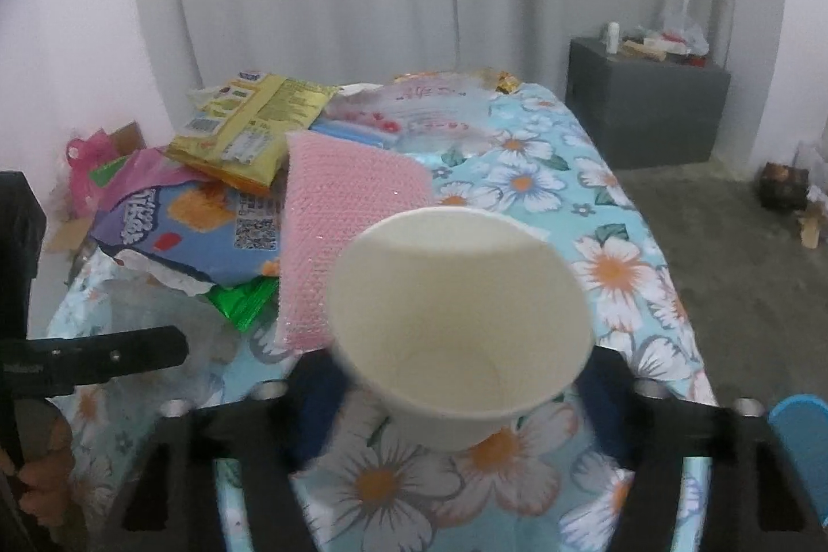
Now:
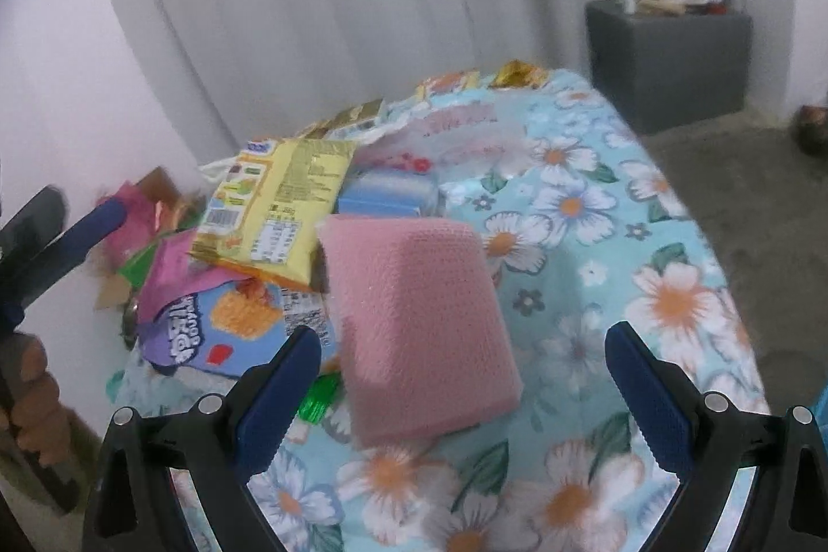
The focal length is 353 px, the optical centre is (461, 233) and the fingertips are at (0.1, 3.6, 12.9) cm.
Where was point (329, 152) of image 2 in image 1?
[312, 90]
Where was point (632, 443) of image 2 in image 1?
[565, 393]
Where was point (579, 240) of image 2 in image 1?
[525, 209]
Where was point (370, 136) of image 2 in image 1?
[349, 89]
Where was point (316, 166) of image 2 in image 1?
[298, 98]
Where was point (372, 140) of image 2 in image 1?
[350, 93]
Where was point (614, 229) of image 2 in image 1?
[561, 205]
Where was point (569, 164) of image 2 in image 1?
[526, 151]
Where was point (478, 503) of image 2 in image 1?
[397, 438]
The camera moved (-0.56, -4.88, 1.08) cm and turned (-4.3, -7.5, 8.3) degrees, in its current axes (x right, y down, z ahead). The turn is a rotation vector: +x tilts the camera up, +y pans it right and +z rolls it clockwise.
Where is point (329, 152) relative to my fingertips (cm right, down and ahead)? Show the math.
Match in image 1: (312, 90)
Lens distortion: too large to triangulate
Depth ≈ 22.4 cm
Right of the camera ≈ -9.0 cm
Down from the camera ≈ -5.5 cm
From the fingertips = (right, down, depth) − fingertips = (-9.0, -5.5, 22.4) − (0.1, 3.6, 12.9) = (-9.1, -9.1, 9.5) cm
Is that point where the fingertips would close? no
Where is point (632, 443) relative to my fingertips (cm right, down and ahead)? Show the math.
Match in image 1: (565, 393)
Lens distortion: too large to triangulate
Depth ≈ 13.6 cm
Right of the camera ≈ 8.4 cm
Down from the camera ≈ 10.3 cm
From the fingertips = (right, down, depth) − fingertips = (8.4, 10.3, 13.6) − (0.1, 3.6, 12.9) = (8.3, 6.7, 0.7) cm
Is that point where the fingertips would close? no
